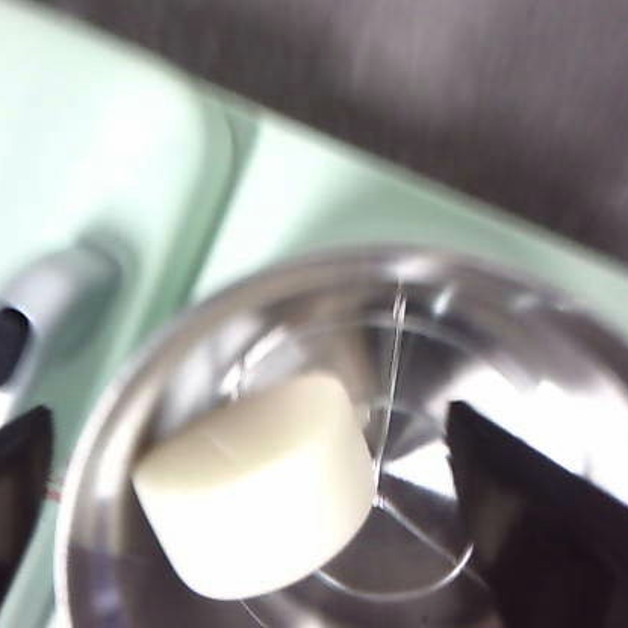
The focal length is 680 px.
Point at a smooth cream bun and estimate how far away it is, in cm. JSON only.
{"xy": [261, 500], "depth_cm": 15.8}
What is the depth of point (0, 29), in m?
0.208
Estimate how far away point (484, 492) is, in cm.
10.3
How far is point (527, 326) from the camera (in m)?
0.159
